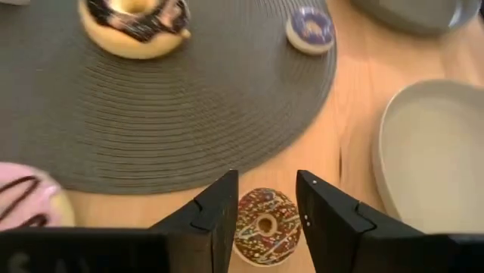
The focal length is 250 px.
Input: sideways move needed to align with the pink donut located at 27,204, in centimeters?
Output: The left/right displacement of the pink donut located at 27,204 relative to the tool tip is 12.9 centimeters left.
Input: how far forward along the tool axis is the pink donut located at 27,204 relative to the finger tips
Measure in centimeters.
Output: In the pointing direction, the distance still to close between the jaws and the pink donut located at 27,204 is 1.6 centimeters.
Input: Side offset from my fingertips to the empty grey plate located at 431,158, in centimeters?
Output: The lateral shift required before the jaws line up with the empty grey plate located at 431,158 is 16.5 centimeters right.
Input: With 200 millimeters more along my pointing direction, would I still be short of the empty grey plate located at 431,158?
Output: no
